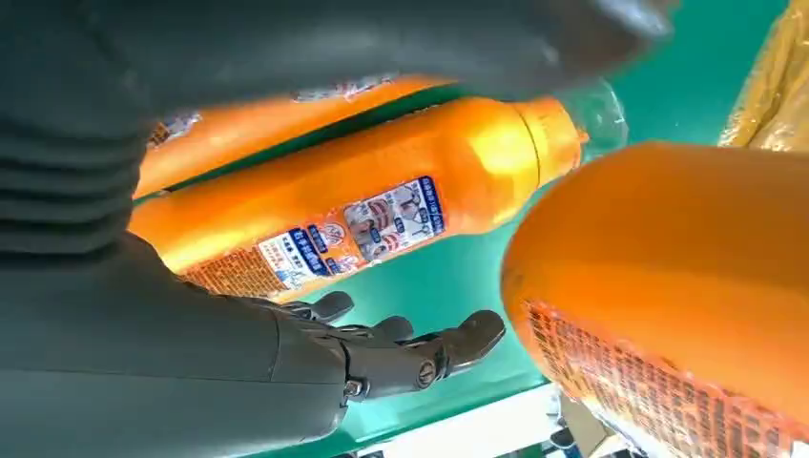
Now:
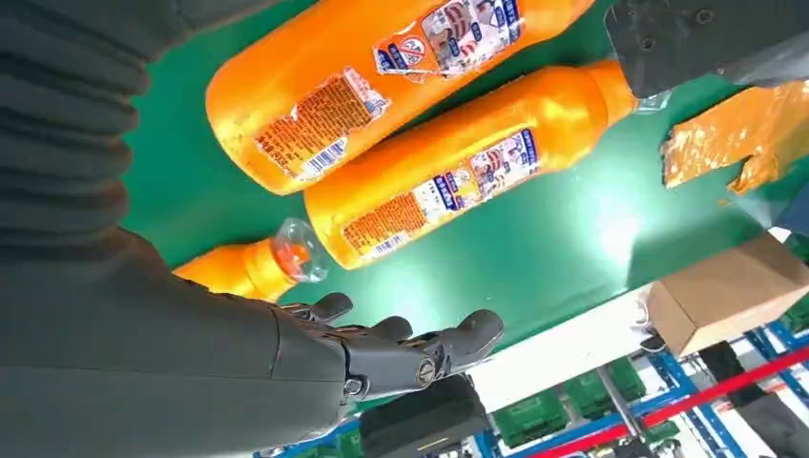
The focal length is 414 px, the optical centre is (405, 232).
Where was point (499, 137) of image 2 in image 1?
[389, 183]
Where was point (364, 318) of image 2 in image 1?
hidden
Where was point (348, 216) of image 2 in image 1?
hidden
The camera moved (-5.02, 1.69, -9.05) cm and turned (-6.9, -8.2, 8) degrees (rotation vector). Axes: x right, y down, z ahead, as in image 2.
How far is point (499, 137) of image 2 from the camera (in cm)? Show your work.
In image 1: (389, 183)
Lens distortion: small
Corrected for the turn = (389, 183) rotated by (6.9, 8.2, -8) degrees = (438, 130)
Parallax in x = 438 - 499 = -61 px
Pixels from centre = 438 - 405 = 33 px
Depth = (focal length · move right - pixels from centre · move ahead) / parallax = (414 · (-5.02) - 33 · (-9.05)) / (-61) = (-2078.28 - (-298.65)) / (-61) = -1779.63 / (-61) = 29.2 cm
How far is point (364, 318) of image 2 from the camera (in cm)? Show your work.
In image 1: hidden, so can't triangulate
Depth by eye ≈ 58.1 cm
